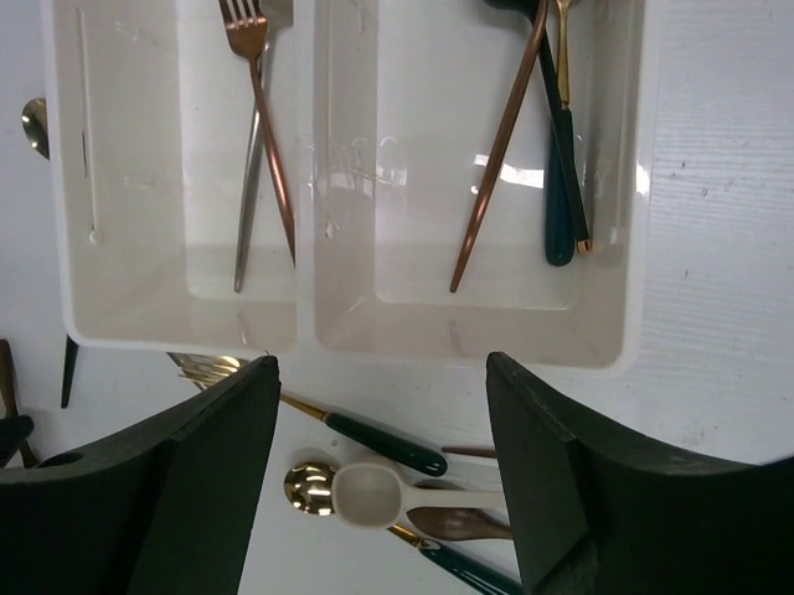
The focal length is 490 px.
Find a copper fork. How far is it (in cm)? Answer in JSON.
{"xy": [243, 19], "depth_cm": 29.5}
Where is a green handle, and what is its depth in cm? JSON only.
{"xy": [417, 458], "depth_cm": 31.1}
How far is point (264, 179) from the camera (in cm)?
31.7
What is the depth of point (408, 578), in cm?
33.5
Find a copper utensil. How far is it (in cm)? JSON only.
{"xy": [539, 25], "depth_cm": 23.9}
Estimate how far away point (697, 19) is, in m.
0.253
